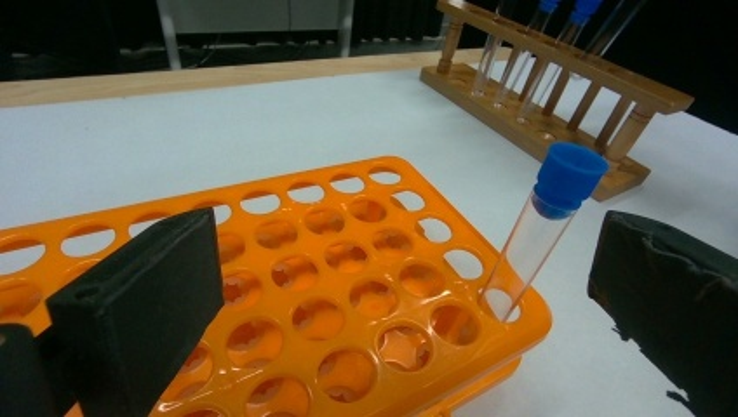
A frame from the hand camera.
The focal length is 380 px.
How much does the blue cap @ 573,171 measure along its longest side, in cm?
2.3 centimetres
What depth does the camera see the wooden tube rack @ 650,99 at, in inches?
10.1 inches
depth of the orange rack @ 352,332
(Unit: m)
0.131 metres
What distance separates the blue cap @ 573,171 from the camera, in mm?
103 millimetres
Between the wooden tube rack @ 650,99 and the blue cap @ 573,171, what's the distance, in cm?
21.3 centimetres
